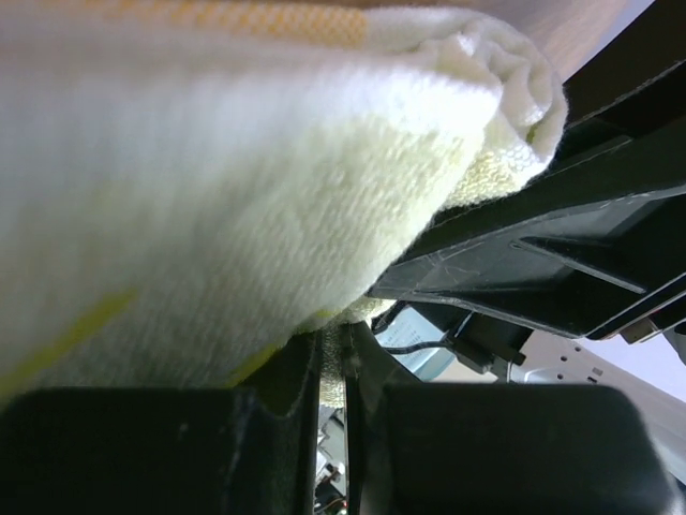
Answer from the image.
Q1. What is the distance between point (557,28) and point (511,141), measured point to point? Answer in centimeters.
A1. 16.7

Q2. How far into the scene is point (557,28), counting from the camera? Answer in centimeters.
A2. 20.6

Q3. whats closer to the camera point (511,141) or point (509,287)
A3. point (511,141)

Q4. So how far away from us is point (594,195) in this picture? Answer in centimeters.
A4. 8.8

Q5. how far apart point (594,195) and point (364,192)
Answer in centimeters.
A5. 4.9

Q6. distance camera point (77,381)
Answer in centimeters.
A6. 6.8

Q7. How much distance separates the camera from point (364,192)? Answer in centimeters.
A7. 8.2

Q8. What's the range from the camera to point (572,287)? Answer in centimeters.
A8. 12.9

